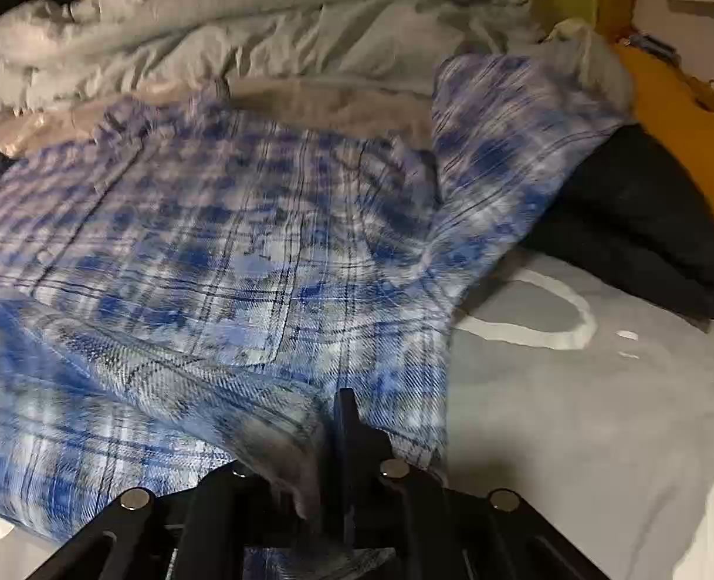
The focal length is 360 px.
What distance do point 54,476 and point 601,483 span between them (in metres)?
0.277

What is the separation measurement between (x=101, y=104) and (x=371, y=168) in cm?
51.9

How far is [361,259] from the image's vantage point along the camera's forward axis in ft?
0.731

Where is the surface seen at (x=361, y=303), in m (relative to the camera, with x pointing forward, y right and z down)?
(0.202, 0.003, 0.007)

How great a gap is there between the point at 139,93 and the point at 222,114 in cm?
27.1

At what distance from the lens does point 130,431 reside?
131 millimetres

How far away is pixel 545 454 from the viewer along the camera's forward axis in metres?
0.154

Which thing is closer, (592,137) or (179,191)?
(592,137)

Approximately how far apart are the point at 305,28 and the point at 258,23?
77 millimetres

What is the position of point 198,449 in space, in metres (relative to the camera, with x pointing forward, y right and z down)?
(0.131, -0.066, 0.067)

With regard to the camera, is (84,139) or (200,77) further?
(200,77)

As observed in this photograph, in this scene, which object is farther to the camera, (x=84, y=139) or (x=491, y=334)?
(x=84, y=139)

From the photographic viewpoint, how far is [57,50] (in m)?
0.381

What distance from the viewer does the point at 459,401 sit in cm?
17.3

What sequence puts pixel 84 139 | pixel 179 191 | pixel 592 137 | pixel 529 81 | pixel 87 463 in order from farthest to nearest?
pixel 84 139, pixel 179 191, pixel 529 81, pixel 592 137, pixel 87 463

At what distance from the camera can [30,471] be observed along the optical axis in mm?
103

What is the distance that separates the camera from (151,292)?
19.4cm

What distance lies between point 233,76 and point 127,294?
456mm

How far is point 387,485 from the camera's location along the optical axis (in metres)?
0.075

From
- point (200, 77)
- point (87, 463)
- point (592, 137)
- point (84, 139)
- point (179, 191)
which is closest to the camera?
point (87, 463)

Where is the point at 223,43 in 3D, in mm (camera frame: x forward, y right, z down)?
(444, -197, -395)

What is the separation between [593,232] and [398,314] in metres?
0.175

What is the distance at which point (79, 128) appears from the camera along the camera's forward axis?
405 millimetres
